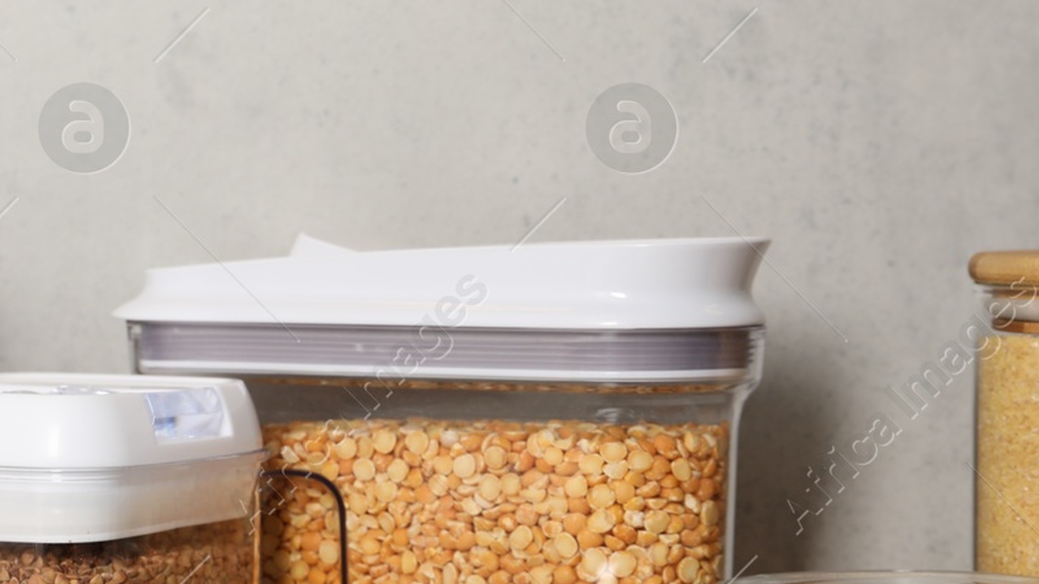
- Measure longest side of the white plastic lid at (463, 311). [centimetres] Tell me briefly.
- Roughly 16.3 cm.
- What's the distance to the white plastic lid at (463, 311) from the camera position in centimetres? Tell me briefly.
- It's 83.6 cm away.
